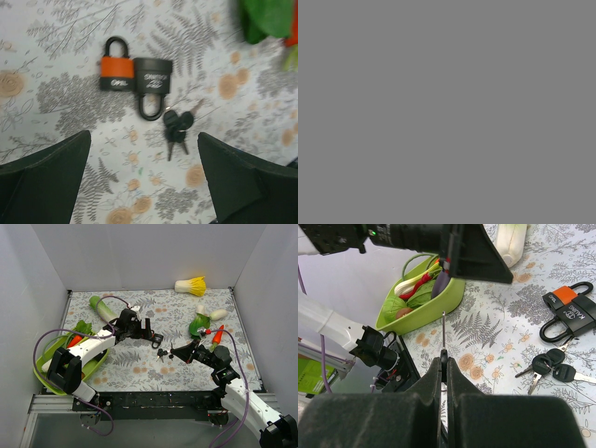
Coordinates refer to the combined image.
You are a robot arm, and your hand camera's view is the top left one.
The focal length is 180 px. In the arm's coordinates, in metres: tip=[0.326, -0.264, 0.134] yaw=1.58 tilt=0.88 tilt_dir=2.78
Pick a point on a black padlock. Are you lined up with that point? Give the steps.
Black padlock: pixel (153, 81)
Going straight down, the gripper lands at: (111, 120)
Gap right in the image ≈ 0.051 m
Gap up in the image ≈ 0.054 m
Image right, in the arm's axes = (cos(yaw), sin(yaw)) = (cos(1.58), sin(1.58)) = (-0.009, 1.000)
Image up, in the arm's axes = (-sin(yaw), cos(yaw)) = (-1.000, -0.009)
Move = gap right · image right + gap up · image up = 0.051 · (-0.009, 1.000) + 0.054 · (-1.000, -0.009) = (-0.054, 0.051) m
New position = tip + move = (0.326, -0.264) + (-0.054, 0.051) = (0.272, -0.213) m
Distance to move = √((-0.054)² + 0.051²) = 0.074 m
Lined up (within 0.02 m)? 0.074 ≥ 0.02, so no
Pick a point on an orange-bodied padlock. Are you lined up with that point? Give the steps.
Orange-bodied padlock: pixel (116, 70)
Going straight down, the gripper lands at: (111, 120)
Gap right in the image ≈ 0.003 m
Gap up in the image ≈ 0.066 m
Image right, in the arm's axes = (cos(yaw), sin(yaw)) = (cos(1.58), sin(1.58)) = (-0.009, 1.000)
Image up, in the arm's axes = (-sin(yaw), cos(yaw)) = (-1.000, -0.009)
Move = gap right · image right + gap up · image up = 0.003 · (-0.009, 1.000) + 0.066 · (-1.000, -0.009) = (-0.066, 0.002) m
New position = tip + move = (0.326, -0.264) + (-0.066, 0.002) = (0.260, -0.262) m
Distance to move = √((-0.066)² + 0.002²) = 0.066 m
Lined up (within 0.02 m)? 0.066 ≥ 0.02, so no
